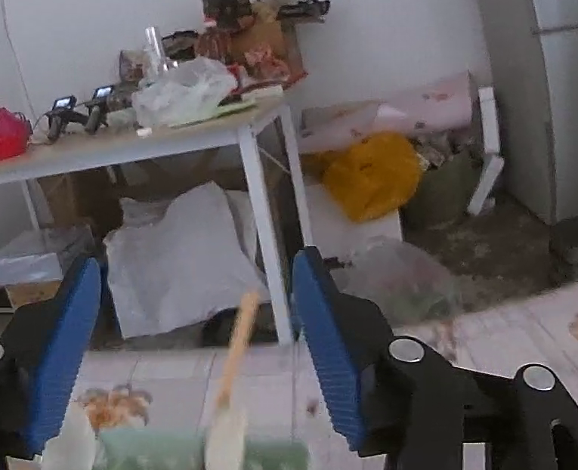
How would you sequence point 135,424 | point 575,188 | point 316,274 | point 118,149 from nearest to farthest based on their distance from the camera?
point 316,274 → point 135,424 → point 118,149 → point 575,188

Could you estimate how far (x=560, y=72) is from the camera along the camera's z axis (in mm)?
1364

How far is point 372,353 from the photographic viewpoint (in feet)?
0.29

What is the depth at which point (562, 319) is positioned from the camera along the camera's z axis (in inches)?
18.65

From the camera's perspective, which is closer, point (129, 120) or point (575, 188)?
point (129, 120)

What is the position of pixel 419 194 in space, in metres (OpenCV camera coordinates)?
(0.516, -0.142, 1.778)

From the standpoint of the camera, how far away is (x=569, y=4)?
1.27 meters

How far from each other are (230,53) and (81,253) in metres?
0.94

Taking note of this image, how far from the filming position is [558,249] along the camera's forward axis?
1.21 m

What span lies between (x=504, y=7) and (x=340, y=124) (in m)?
0.86

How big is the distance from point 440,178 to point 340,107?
582 mm

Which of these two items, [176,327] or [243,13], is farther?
[243,13]

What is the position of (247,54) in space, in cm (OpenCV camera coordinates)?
(-14.6, -67.7, 166.1)

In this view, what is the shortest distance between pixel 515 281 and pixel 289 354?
45.20 inches

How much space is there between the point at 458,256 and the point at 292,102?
1.02m

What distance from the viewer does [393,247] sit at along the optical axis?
4.604 ft

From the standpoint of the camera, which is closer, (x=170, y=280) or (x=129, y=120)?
(x=129, y=120)

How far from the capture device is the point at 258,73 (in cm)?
163.9

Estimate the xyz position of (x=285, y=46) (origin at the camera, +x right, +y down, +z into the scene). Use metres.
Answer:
(0.003, -0.743, 1.748)

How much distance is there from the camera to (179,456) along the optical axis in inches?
9.73

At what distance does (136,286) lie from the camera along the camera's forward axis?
1.48 metres

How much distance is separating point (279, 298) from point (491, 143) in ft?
4.21

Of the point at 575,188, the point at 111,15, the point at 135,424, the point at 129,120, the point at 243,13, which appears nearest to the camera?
the point at 135,424
